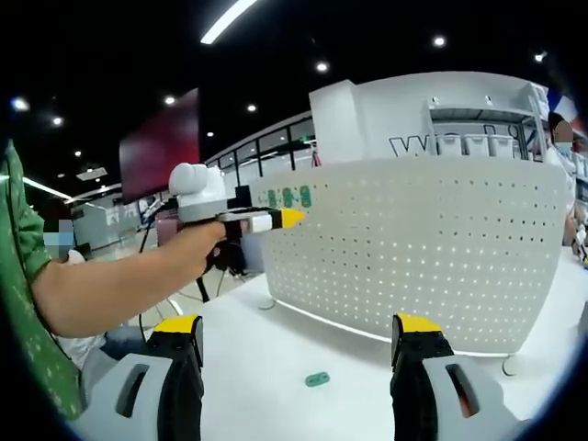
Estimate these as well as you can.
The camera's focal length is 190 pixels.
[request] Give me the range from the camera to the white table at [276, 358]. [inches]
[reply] About 13.7 inches.
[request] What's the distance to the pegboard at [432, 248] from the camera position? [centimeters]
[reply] About 25.2 centimeters.
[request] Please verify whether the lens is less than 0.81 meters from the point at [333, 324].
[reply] yes
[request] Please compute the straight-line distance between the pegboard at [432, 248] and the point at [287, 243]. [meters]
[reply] It's about 0.323 meters.
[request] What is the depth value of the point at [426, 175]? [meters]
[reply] About 0.233 meters from the camera.
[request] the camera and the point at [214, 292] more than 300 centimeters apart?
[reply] no
